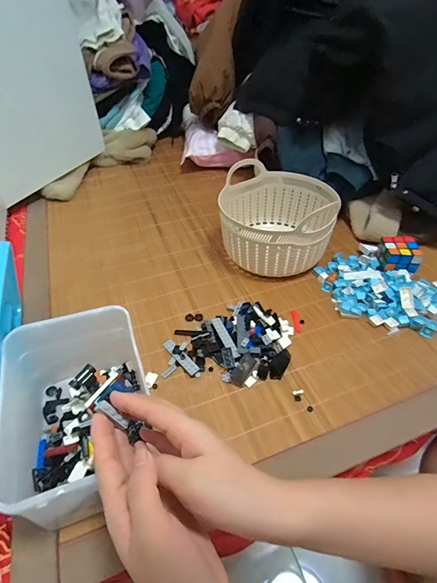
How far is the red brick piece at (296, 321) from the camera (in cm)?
57.5
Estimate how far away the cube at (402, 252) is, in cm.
64.4
